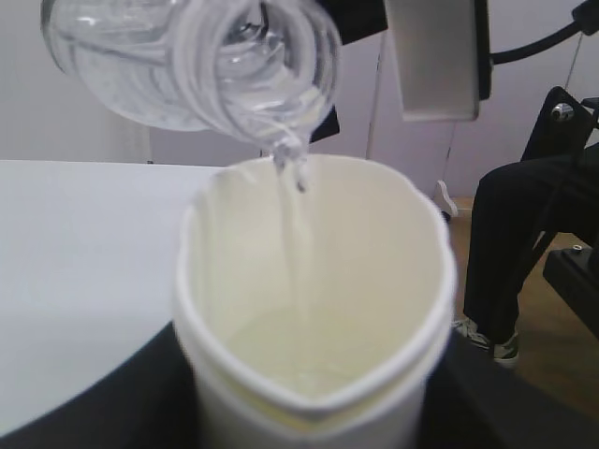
In this image, the depth of the point at x=551, y=180 is roughly 3.0 ft.
Given the point at x=175, y=152 and the point at x=518, y=130, the farther one from the lens is the point at x=518, y=130.
A string stretched from the point at x=73, y=232 to the point at x=545, y=26 would measure 6.2 ft.
The point at x=23, y=31 appears at a camera distance of 2.7 ft.
The point at x=73, y=232 is at a depth of 1.3 ft.
In camera coordinates, the point at x=569, y=324 has a depth of 4.6 ft.
